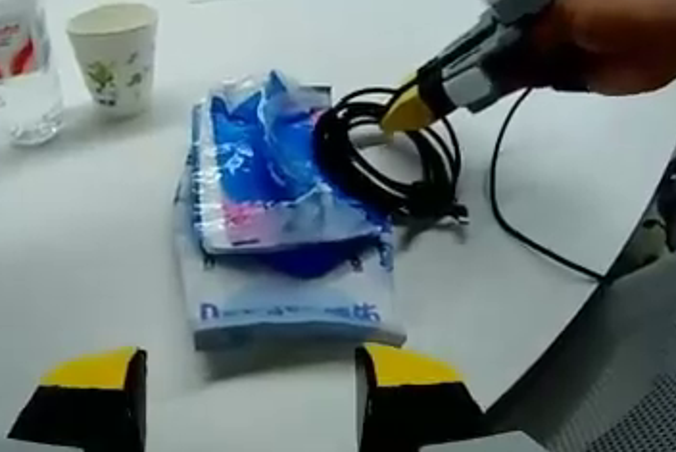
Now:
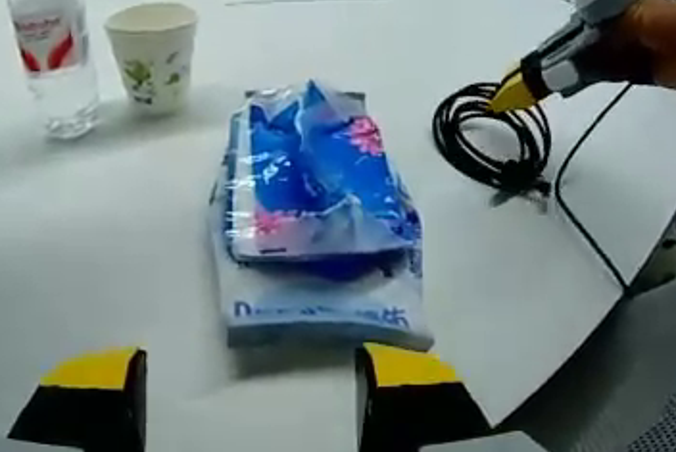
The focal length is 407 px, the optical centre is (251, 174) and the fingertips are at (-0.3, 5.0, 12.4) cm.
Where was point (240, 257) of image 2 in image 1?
[212, 250]
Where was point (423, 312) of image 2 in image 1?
[395, 307]
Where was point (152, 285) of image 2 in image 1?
[122, 289]
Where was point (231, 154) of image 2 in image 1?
[194, 148]
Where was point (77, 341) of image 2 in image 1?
[57, 346]
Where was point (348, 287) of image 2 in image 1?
[317, 283]
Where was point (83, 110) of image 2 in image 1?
[47, 115]
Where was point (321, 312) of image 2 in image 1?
[289, 312]
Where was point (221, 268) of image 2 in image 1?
[187, 270]
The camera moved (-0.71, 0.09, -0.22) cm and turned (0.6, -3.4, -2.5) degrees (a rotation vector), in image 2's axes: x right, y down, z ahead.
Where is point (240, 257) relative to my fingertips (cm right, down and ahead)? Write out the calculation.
Same point in image 1: (212, 250)
Lens distortion: too large to triangulate
Depth by eye ≈ 20.6 cm
Right of the camera = (x − centre x) × depth / focal length = (240 − 251) × 20.6 / 407 = -0.6 cm
Down from the camera = (y − centre y) × depth / focal length = (257 − 174) × 20.6 / 407 = 4.2 cm
From the fingertips = (right, down, depth) − fingertips = (-0.6, 4.2, 20.6) − (-0.3, 5.0, 12.4) = (-0.3, -0.8, 8.2) cm
Between the fingers? no
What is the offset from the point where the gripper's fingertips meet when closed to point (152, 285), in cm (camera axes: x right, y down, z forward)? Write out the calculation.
Same point in image 1: (122, 289)
Lens distortion: too large to triangulate
Depth by eye ≈ 21.2 cm
Right of the camera ≈ -5.4 cm
Down from the camera ≈ 6.1 cm
From the fingertips = (right, down, depth) − fingertips = (-5.4, 6.1, 21.2) − (-0.3, 5.0, 12.4) = (-5.1, 1.1, 8.8) cm
Between the fingers? no
